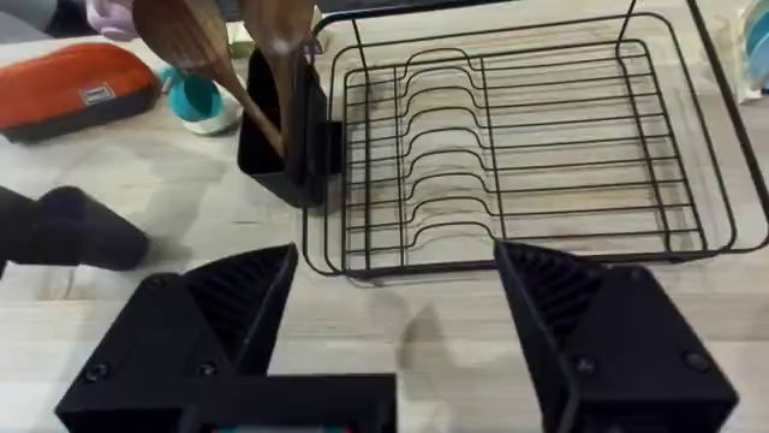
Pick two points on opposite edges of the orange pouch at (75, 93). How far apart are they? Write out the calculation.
Real span ~ 10.8 cm
Endpoints: (64, 48), (84, 126)
Span in the image = sqrt((84 - 64)**2 + (126 - 48)**2) = 81 px
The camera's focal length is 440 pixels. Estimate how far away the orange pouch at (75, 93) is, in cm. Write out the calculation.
Distance from the camera = focal length * real span / span in the image = 440 * 10.8 / 81 = 58.7 cm
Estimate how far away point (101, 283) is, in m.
0.525
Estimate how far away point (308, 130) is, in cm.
45.2
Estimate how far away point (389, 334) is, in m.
0.456
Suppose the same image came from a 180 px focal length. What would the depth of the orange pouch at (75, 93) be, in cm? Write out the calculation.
Distance from the camera = focal length * real span / span in the image = 180 * 10.8 / 81 = 24.0 cm
